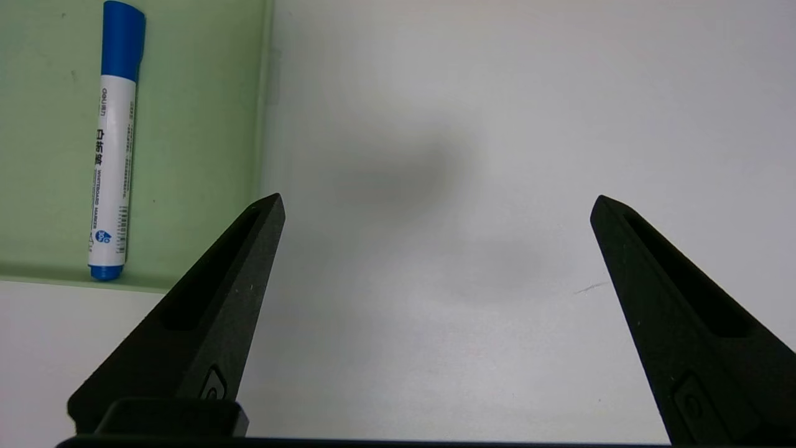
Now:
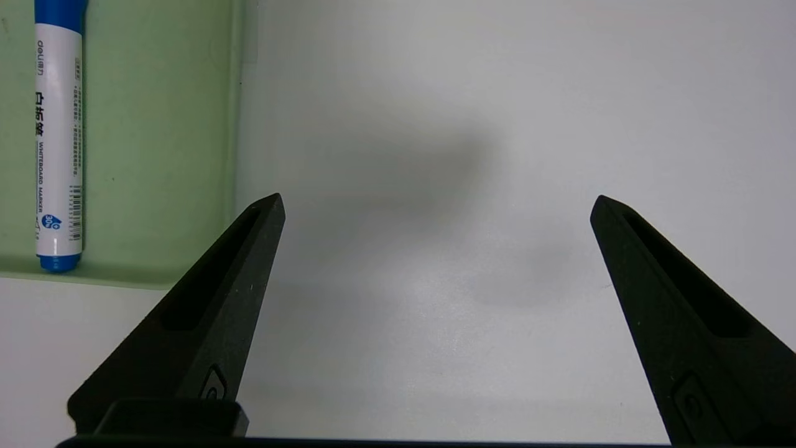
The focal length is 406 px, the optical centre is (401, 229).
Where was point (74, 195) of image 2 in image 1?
[122, 214]
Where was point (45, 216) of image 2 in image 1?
[98, 232]
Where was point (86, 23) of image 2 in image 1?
[139, 73]
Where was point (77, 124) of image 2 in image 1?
[128, 155]
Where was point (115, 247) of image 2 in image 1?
[152, 259]
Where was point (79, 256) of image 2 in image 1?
[122, 267]
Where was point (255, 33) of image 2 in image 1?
[276, 80]
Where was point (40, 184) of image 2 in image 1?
[96, 205]
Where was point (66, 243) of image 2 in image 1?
[114, 255]
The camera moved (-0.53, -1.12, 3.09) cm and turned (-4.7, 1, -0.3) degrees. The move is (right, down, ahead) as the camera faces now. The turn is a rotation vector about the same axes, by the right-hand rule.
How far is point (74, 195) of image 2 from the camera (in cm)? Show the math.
Same point in image 1: (122, 214)
Lens distortion: small
Without the rotation = (122, 214) rotated by (4.7, -1, 0.3) degrees = (110, 179)
Parallax in x = 110 - 74 = 36 px
Pixels from centre = 110 - 401 = -291 px
Depth = (focal length · move right - pixels from centre · move ahead) / parallax = (406 · (-0.53) - (-291) · 3.09) / 36 = (-215.18 - (-899.19)) / 36 = 684.01 / 36 = 19.0 cm
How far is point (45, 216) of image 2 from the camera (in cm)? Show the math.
Same point in image 1: (98, 232)
Lens distortion: small
Without the rotation = (98, 232) rotated by (4.7, -1, 0.3) degrees = (86, 197)
Parallax in x = 86 - 45 = 41 px
Pixels from centre = 86 - 401 = -315 px
Depth = (focal length · move right - pixels from centre · move ahead) / parallax = (406 · (-0.53) - (-315) · 3.09) / 41 = (-215.18 - (-973.35)) / 41 = 758.17 / 41 = 18.5 cm
